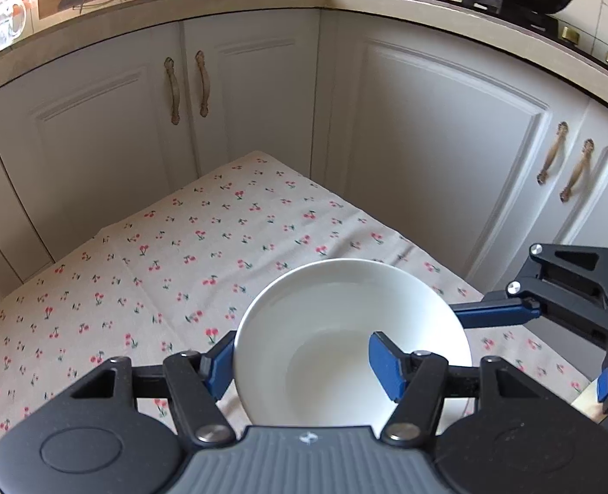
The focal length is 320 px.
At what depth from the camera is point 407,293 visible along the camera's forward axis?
16.2 cm

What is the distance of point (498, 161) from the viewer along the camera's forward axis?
0.56 metres

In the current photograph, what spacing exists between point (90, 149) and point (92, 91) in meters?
0.10

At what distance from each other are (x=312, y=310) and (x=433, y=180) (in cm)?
65.1

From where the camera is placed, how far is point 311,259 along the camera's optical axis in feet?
1.16

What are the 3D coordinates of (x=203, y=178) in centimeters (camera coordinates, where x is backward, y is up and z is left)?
(-45.6, 10.2, 14.8)

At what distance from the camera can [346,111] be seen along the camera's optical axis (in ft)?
2.56

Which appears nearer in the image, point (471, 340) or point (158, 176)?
point (471, 340)

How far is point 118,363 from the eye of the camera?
0.09m

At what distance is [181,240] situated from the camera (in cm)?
37.2

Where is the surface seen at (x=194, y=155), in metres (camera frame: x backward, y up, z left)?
(-0.655, 0.199, 0.237)

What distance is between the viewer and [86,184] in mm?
494

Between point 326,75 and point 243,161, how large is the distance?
43.9 cm

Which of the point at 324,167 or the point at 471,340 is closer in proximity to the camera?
the point at 471,340

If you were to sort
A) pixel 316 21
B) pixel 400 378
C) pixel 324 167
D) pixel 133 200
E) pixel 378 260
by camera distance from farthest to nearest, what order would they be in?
pixel 324 167 → pixel 316 21 → pixel 133 200 → pixel 378 260 → pixel 400 378

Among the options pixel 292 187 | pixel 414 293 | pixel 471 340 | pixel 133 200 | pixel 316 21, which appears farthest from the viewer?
pixel 316 21

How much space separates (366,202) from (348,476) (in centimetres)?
89.5

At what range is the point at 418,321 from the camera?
0.518 feet

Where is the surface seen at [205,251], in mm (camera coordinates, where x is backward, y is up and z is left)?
(-361, -5, 113)

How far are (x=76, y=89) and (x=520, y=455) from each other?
61.4 centimetres

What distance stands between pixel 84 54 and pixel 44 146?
16.4 cm

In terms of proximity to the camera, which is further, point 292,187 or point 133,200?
point 133,200

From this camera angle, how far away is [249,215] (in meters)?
0.41
